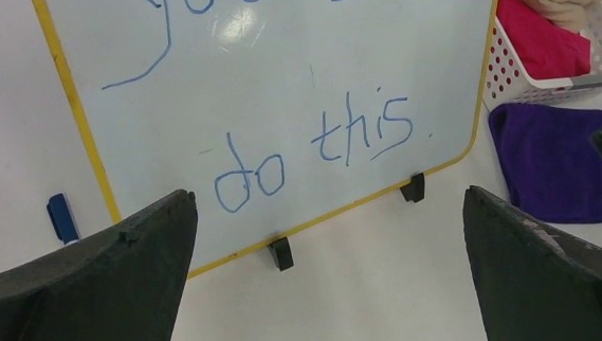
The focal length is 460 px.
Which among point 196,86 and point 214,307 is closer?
point 196,86

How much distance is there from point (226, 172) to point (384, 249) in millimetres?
187

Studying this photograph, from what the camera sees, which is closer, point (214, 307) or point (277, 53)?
point (277, 53)

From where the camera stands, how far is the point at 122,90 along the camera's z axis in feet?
0.902

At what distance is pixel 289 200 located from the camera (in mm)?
384

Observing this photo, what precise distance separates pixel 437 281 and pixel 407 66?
0.213m

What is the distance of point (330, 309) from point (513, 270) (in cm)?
32.2

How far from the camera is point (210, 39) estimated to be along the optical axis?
28.4 centimetres

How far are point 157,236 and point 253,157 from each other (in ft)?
0.744

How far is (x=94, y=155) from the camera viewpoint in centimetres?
28.8

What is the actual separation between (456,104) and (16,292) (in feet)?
1.351

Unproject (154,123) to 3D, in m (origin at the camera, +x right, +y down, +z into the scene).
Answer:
(-0.092, -0.030, 0.295)

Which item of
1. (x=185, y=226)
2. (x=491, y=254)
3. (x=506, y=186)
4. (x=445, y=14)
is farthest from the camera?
(x=506, y=186)

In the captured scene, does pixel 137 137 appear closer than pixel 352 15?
Yes

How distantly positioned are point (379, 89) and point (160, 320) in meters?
0.288

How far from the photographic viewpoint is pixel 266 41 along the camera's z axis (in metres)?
0.302

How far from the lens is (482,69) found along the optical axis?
0.422 meters

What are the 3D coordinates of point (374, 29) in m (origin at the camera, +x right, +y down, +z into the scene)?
(0.056, -0.107, 0.339)

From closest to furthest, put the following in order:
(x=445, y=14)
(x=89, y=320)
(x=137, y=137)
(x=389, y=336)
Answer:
(x=89, y=320) < (x=137, y=137) < (x=445, y=14) < (x=389, y=336)

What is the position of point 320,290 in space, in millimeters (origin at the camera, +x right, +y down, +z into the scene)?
(18, 106, 414)

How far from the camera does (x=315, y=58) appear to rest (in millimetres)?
327

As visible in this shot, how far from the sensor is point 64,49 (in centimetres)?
24.9

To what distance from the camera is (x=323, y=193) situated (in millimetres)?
400
